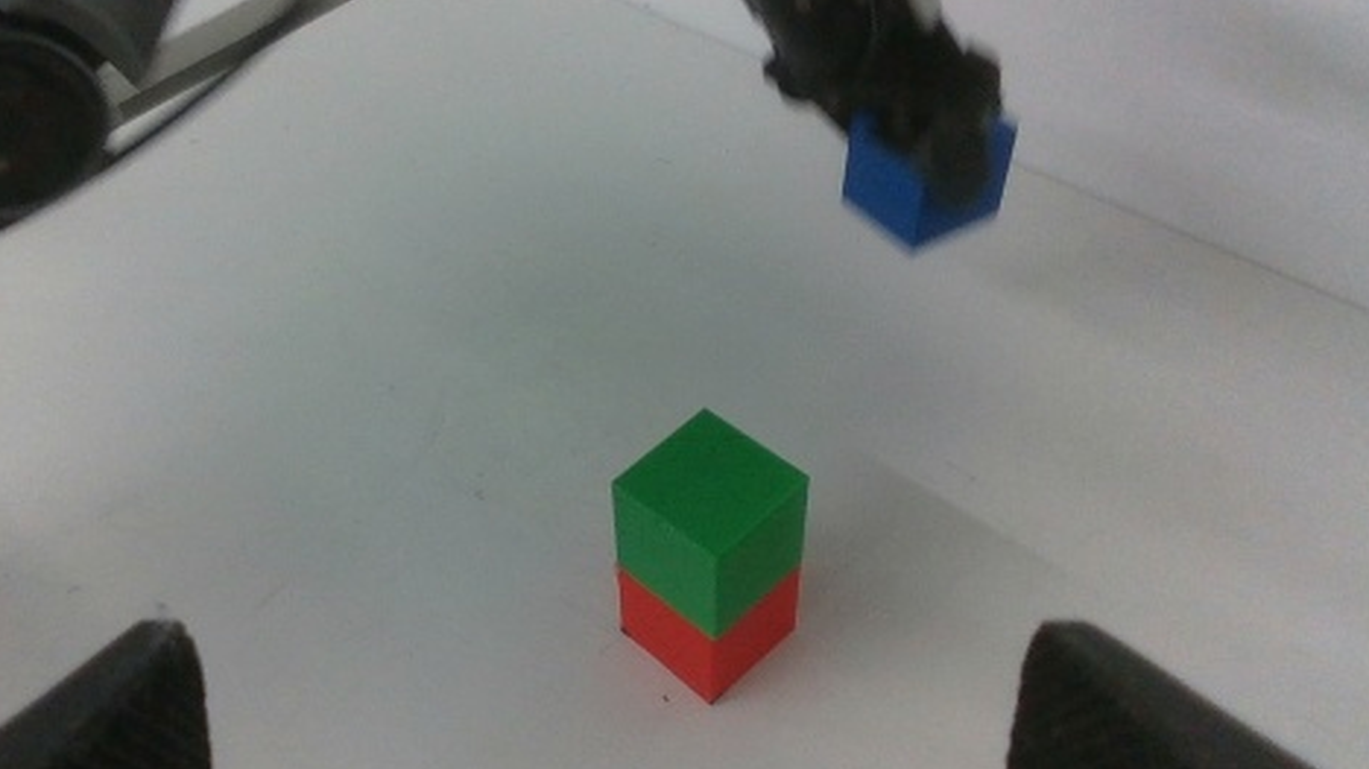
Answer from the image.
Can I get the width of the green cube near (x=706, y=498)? Around 6.7 centimetres across.
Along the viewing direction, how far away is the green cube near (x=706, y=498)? The depth is 45.4 centimetres.
